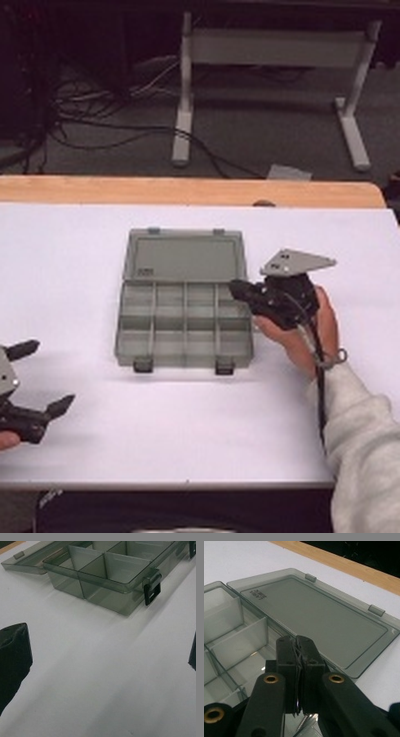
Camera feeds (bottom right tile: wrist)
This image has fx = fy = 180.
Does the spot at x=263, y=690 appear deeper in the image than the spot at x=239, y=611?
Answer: No.
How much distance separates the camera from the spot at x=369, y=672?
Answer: About 19.7 centimeters.
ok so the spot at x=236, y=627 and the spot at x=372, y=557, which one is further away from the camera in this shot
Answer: The spot at x=372, y=557.
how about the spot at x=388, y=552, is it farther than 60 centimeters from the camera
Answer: Yes.
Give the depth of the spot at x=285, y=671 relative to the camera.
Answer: About 7.6 centimeters.
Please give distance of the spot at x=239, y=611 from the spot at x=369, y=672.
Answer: About 16.0 centimeters.
